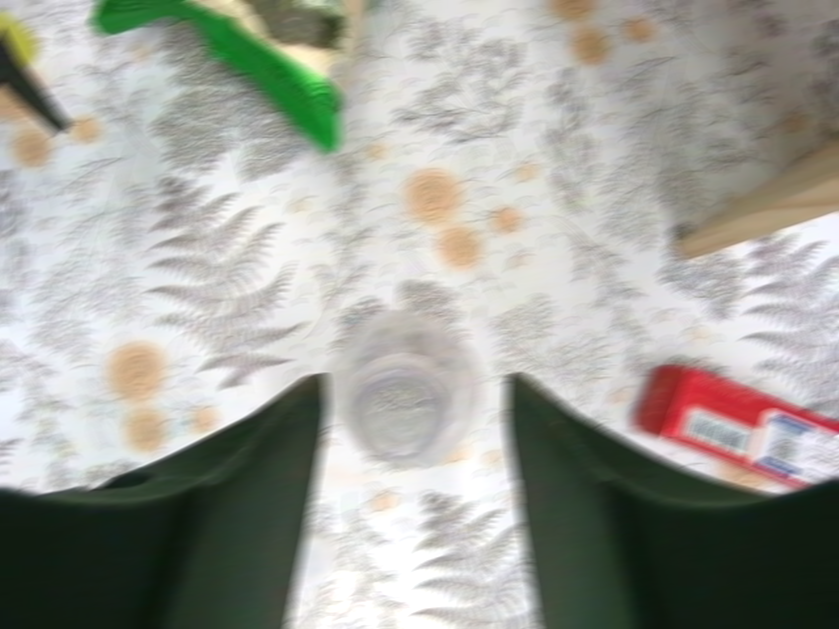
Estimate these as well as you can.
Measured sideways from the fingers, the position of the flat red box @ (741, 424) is 200 mm to the right.
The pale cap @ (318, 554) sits 249 mm from the gripper's fingertips.
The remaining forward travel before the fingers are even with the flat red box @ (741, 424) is 73 mm.
